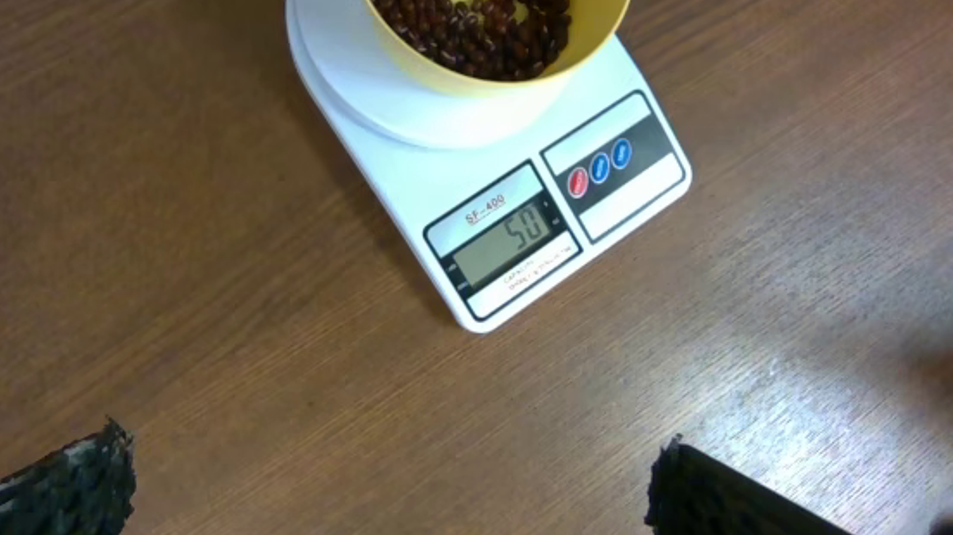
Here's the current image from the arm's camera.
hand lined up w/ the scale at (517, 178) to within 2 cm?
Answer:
No.
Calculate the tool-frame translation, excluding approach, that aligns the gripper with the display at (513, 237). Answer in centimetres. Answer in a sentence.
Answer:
To line the gripper up with the display at (513, 237) in its own frame, it should move 5.7 cm right and 3.7 cm down.
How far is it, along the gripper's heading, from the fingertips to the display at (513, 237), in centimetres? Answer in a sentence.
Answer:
The fingertips would draw level with the display at (513, 237) after a forward move of 19.2 cm.
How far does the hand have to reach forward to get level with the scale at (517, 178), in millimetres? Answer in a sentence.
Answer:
The fingertips would draw level with the scale at (517, 178) after a forward move of 204 mm.
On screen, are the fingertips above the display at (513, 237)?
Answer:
No.
